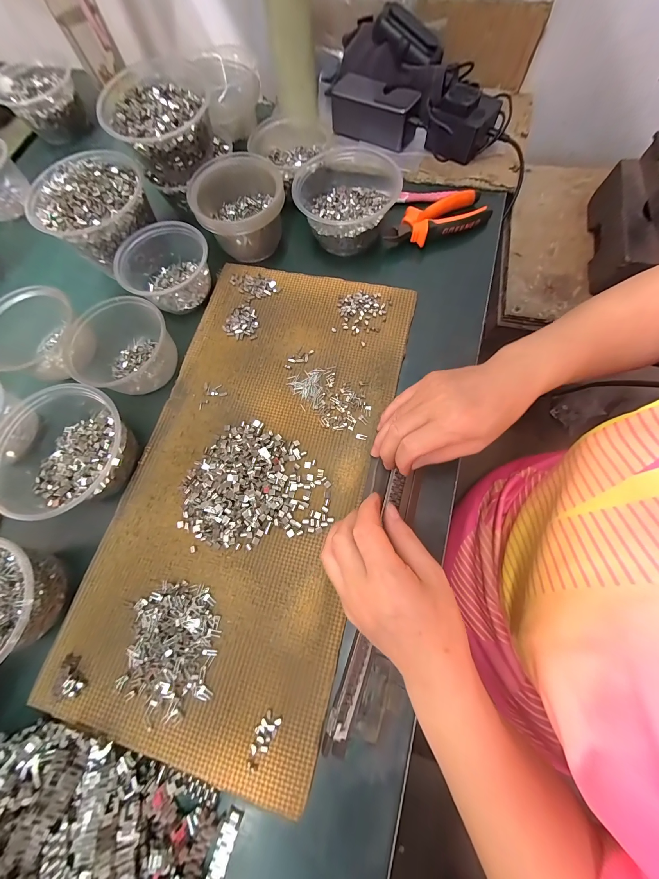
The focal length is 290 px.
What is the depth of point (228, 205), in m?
0.348
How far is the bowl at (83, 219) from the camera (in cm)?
38.3
